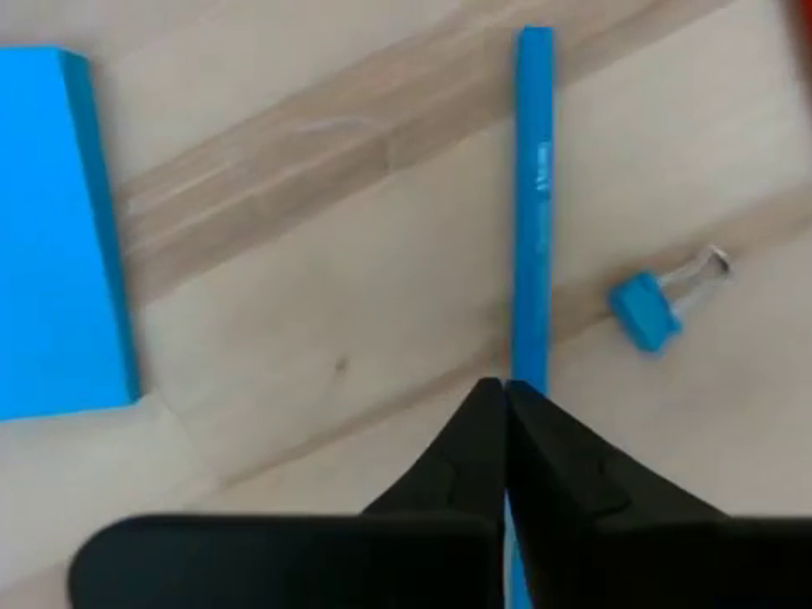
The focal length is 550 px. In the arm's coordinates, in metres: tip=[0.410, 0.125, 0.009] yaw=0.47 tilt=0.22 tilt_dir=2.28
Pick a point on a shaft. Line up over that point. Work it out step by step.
Shaft: pixel (526, 366)
Spot straight below the gripper: (497, 385)
Error right in the picture: about 0.006 m
Error up in the picture: about 0.006 m
Picture right, in the arm's axes = (cos(yaw), sin(yaw)) = (cos(0.47), sin(0.47)) = (0.892, 0.453)
Picture up, in the arm's axes = (-sin(yaw), cos(yaw)) = (-0.453, 0.892)
Move = error right * picture right + error up * picture up = 0.006 * (0.892, 0.453) + 0.006 * (-0.453, 0.892) = (0.003, 0.008) m
Goal = tip + move = (0.410, 0.125) + (0.003, 0.008) = (0.413, 0.133) m
Distance to move = sqrt(0.003^2 + 0.008^2) = 0.009 m
Already lined up (within 0.02 m)? 0.009 < 0.02, so yes
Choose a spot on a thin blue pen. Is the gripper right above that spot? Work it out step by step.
Thin blue pen: pixel (532, 202)
Spot straight below the gripper: (497, 385)
Error right in the picture: about 0.007 m
Error up in the picture: about 0.039 m
Picture right, in the arm's axes = (cos(yaw), sin(yaw)) = (cos(0.47), sin(0.47)) = (0.892, 0.453)
Picture up, in the arm's axes = (-sin(yaw), cos(yaw)) = (-0.453, 0.892)
Move = error right * picture right + error up * picture up = 0.007 * (0.892, 0.453) + 0.039 * (-0.453, 0.892) = (-0.011, 0.038) m
Goal = tip + move = (0.410, 0.125) + (-0.011, 0.038) = (0.399, 0.163) m
Distance to move = sqrt((-0.011)^2 + 0.038^2) = 0.040 m
Lined up (within 0.02 m)? 0.040 >= 0.02, so no
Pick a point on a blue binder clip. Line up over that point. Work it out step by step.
Blue binder clip: pixel (645, 312)
Spot straight below the gripper: (497, 385)
Error right in the picture: about 0.029 m
Error up in the picture: about 0.018 m
Picture right, in the arm's axes = (cos(yaw), sin(yaw)) = (cos(0.47), sin(0.47)) = (0.892, 0.453)
Picture up, in the arm's axes = (-sin(yaw), cos(yaw)) = (-0.453, 0.892)
Move = error right * picture right + error up * picture up = 0.029 * (0.892, 0.453) + 0.018 * (-0.453, 0.892) = (0.018, 0.029) m
Goal = tip + move = (0.410, 0.125) + (0.018, 0.029) = (0.428, 0.154) m
Distance to move = sqrt(0.018^2 + 0.029^2) = 0.034 m
Already lined up (within 0.02 m)? 0.034 >= 0.02, so no
